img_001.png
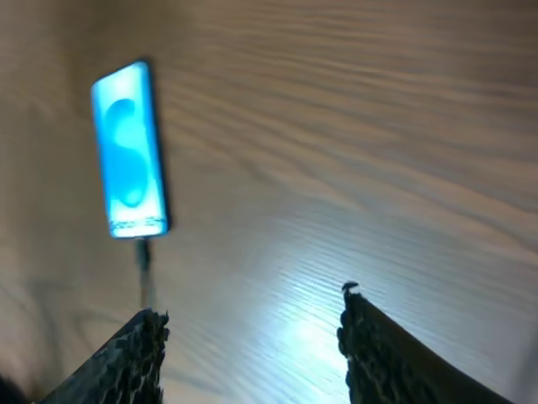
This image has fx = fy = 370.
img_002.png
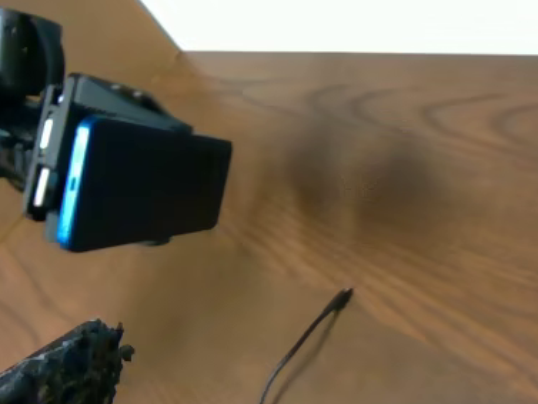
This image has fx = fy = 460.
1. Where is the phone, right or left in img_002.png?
left
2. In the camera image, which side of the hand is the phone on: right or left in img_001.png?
left
